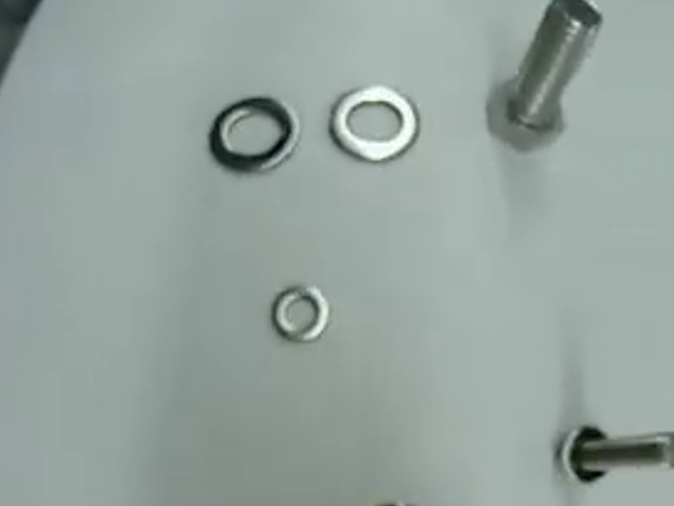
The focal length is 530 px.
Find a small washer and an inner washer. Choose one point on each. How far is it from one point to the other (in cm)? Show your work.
Small washer: at (369, 149), depth ≈ 19.3 cm
Inner washer: at (292, 297), depth ≈ 17.6 cm
Gap across the image ≈ 6.2 cm
Depth gap = 19.3 - 17.6 = 1.7 cm
Distance = sqrt(gap across the image^2 + depth gap^2) = sqrt(6.2^2 + 1.7^2) = 6.4 cm
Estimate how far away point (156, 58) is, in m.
0.204
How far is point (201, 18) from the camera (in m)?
0.212
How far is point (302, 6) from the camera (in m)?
0.217
